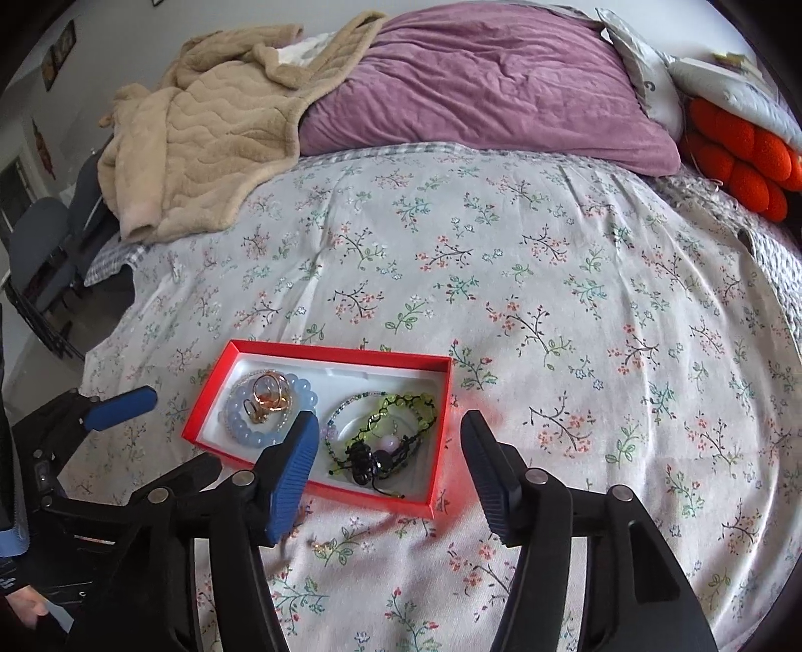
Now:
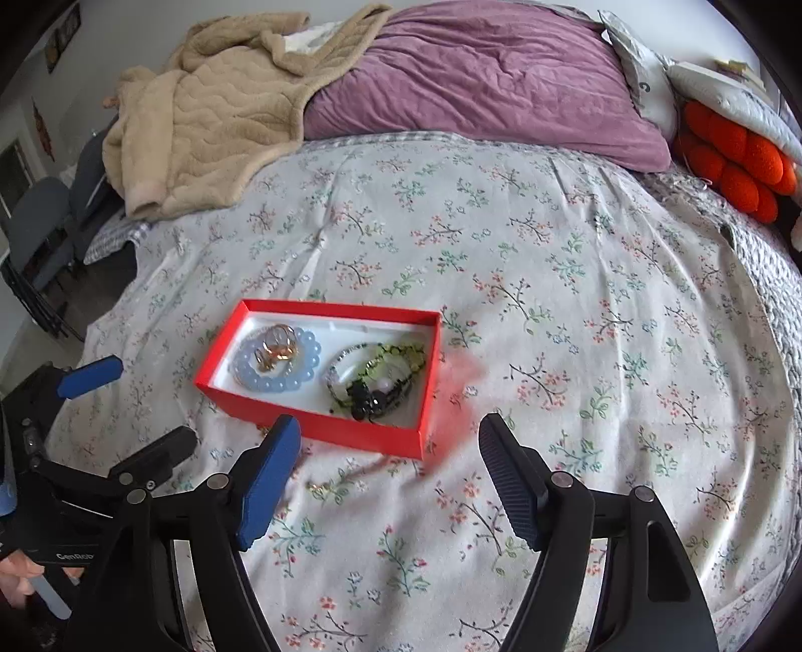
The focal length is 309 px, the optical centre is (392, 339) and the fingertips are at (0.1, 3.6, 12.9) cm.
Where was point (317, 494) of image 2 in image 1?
[320, 554]
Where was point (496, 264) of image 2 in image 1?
[511, 289]
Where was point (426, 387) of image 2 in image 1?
[437, 440]
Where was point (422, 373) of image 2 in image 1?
[432, 430]
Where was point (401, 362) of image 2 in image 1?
[408, 414]
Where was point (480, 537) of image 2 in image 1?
[496, 598]
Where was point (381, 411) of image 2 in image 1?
[386, 474]
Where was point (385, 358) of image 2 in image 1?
[390, 410]
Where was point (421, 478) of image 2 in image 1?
[433, 539]
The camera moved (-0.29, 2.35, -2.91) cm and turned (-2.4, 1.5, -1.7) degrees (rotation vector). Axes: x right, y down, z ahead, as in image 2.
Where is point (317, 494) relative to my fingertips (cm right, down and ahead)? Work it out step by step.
Match in image 1: (320, 554)
Lens distortion: too large to triangulate
Depth ~ 20.5 cm
Right of the camera ~ -5.6 cm
Down from the camera ~ 11.6 cm
Offset = (right, down, depth) - fingertips = (-5.6, 11.6, 20.5) - (0.1, 3.6, 12.9) = (-5.7, 8.0, 7.6) cm
Between the fingers? no
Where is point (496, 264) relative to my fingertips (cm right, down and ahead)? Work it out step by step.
Match in image 1: (511, 289)
Lens distortion: too large to triangulate
Depth ~ 30.0 cm
Right of the camera ~ 10.8 cm
Down from the camera ~ -7.8 cm
Offset = (right, down, depth) - fingertips = (10.8, -7.8, 30.0) - (0.1, 3.6, 12.9) = (10.7, -11.4, 17.1) cm
Between the fingers? no
